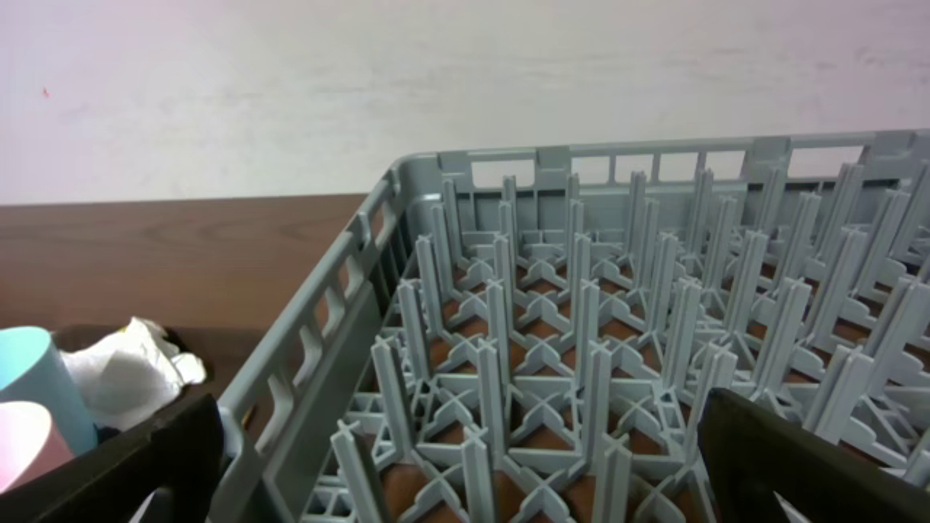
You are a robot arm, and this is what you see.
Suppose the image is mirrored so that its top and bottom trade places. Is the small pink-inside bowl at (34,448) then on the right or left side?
Left.
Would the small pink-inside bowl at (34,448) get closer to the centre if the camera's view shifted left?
Yes.
